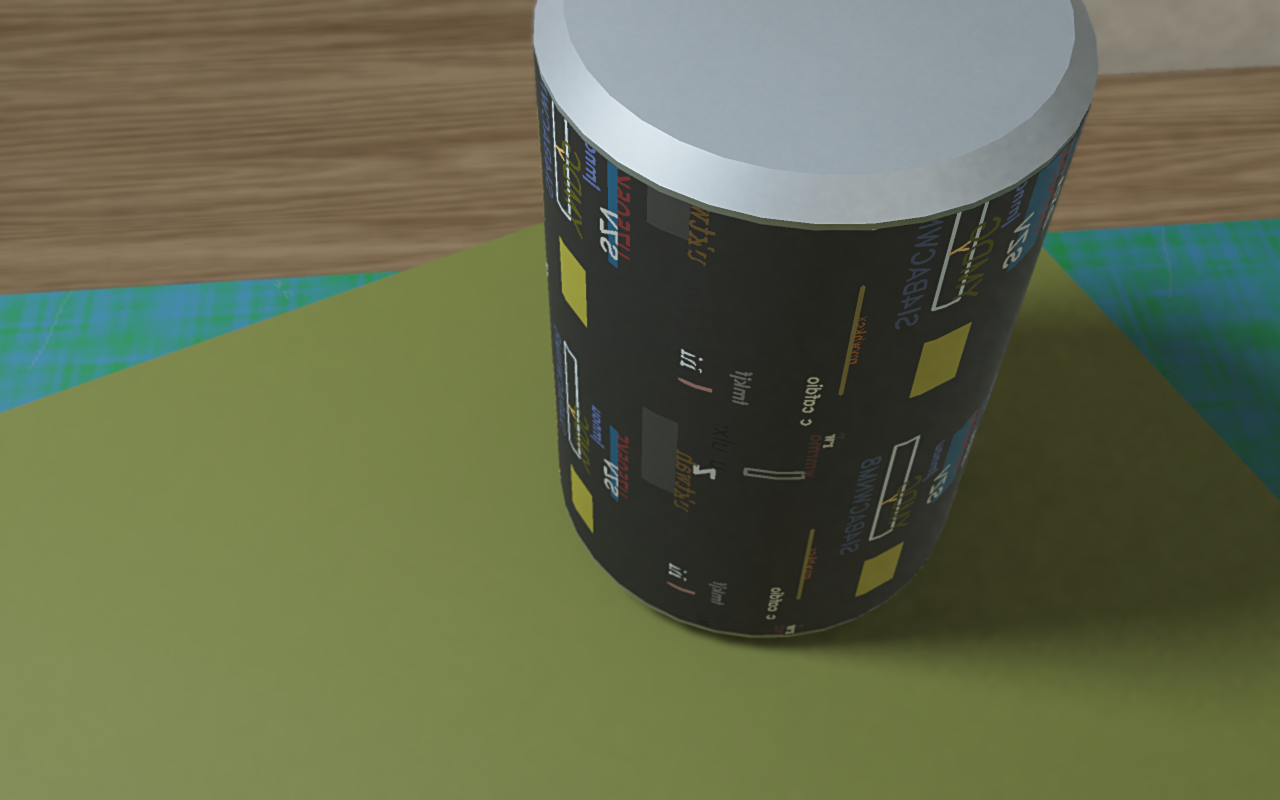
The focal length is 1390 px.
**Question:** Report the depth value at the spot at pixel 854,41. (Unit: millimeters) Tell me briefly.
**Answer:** 174 mm, roughly.

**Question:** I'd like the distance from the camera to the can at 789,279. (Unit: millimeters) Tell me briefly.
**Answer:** That's 168 mm.

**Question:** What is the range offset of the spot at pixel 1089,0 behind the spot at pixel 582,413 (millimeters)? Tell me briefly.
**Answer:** by 1176 mm

